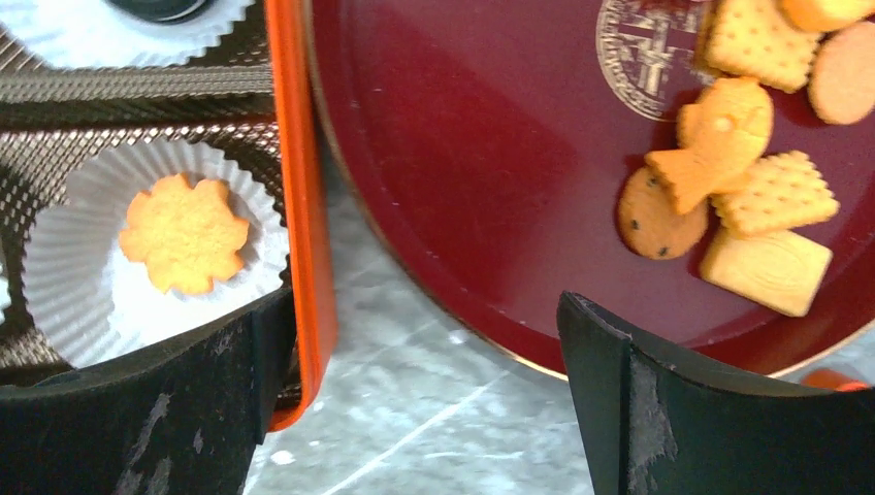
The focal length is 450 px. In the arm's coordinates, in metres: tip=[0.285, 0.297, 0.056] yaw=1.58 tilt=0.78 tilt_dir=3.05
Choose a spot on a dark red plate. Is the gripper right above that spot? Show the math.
Dark red plate: pixel (499, 103)
Going straight down, the gripper lands at: (424, 283)
Error right in the image: about 0.033 m
Error up in the image: about 0.074 m
Image right, in the arm's axes = (cos(yaw), sin(yaw)) = (cos(1.58), sin(1.58)) = (-0.009, 1.000)
Image up, in the arm's axes = (-sin(yaw), cos(yaw)) = (-1.000, -0.009)
Move = error right * image right + error up * image up = 0.033 * (-0.009, 1.000) + 0.074 * (-1.000, -0.009) = (-0.074, 0.032) m
Goal = tip + move = (0.285, 0.297) + (-0.074, 0.032) = (0.211, 0.329) m
Distance to move = sqrt((-0.074)^2 + 0.032^2) = 0.081 m
Lined up (within 0.02 m)? 0.081 >= 0.02, so no
